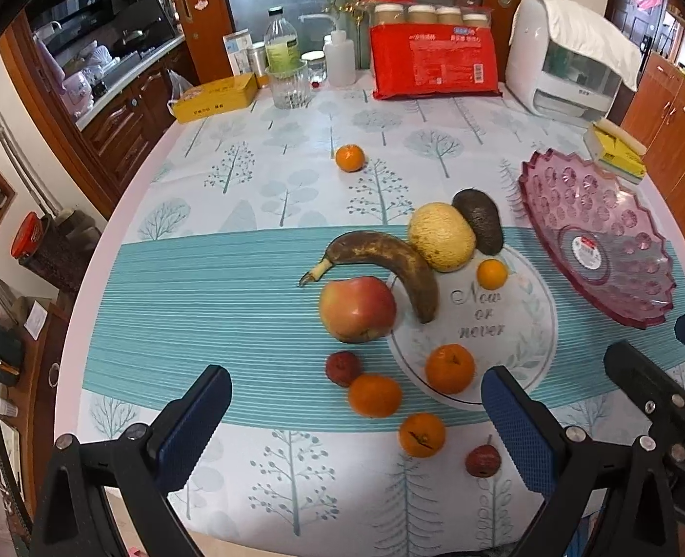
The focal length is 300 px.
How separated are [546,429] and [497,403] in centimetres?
2.9

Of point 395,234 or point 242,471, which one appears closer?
point 242,471

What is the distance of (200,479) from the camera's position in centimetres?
22.5

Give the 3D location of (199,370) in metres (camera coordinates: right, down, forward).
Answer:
(-0.152, 0.097, 0.283)

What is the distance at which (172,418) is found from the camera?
0.239 feet

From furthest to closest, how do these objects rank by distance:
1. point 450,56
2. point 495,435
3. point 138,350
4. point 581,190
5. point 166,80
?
point 166,80 → point 450,56 → point 581,190 → point 138,350 → point 495,435

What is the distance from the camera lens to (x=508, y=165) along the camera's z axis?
0.405m

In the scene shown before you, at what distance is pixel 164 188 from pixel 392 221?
387 mm

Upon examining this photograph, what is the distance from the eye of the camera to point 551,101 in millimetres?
448

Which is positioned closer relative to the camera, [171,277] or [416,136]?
[171,277]

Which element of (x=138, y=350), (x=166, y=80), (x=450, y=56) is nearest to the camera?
(x=138, y=350)

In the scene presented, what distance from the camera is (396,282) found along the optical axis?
0.317m

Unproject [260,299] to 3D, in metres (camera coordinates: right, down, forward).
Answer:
(-0.089, 0.023, 0.319)

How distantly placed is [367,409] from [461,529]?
6.23 inches

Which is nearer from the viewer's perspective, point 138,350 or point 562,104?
point 138,350

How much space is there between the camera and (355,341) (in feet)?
0.873

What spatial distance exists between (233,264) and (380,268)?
0.173 m

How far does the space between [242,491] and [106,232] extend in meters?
0.469

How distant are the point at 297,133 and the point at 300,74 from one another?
0.454 feet

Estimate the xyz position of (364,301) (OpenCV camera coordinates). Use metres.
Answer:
(0.018, 0.019, 0.247)

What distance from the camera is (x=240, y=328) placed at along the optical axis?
0.304 metres

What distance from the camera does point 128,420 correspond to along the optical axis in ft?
0.835

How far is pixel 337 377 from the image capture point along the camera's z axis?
9.86 inches
